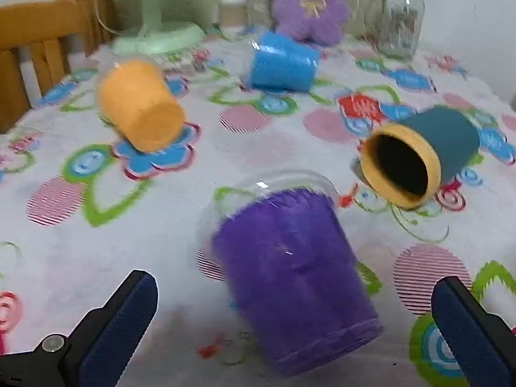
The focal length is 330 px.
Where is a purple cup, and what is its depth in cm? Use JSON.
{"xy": [284, 253], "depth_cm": 12.9}
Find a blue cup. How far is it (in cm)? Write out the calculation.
Pixel: (284, 64)
Edges: (252, 59), (317, 66)
Apparent span = √((317 - 252)² + (66 - 59)²) = 65 px
Physical span ≈ 7.4 cm
Depth = focal length × physical span / apparent span = 330 × 7.4 / 65 = 37.6 cm
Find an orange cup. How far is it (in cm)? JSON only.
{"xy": [134, 98], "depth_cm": 25.0}
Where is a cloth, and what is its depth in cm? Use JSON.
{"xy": [54, 207], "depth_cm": 21.4}
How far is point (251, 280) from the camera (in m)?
0.131
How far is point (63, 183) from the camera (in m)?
0.235
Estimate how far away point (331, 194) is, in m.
0.252
